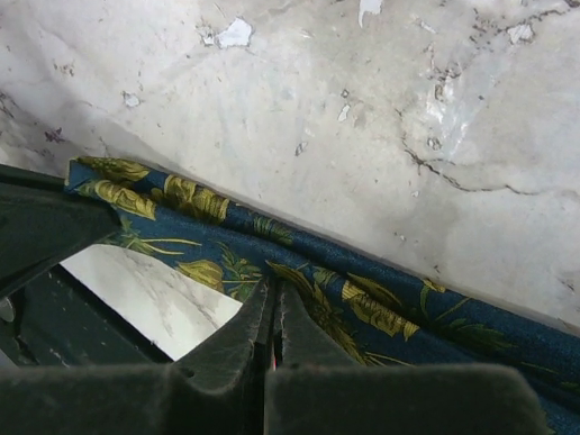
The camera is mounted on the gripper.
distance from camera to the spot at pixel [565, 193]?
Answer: 3.9 inches.
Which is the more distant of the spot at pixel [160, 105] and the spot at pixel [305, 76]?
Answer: The spot at pixel [160, 105].
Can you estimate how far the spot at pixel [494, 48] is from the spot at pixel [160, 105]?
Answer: 4.2 inches.
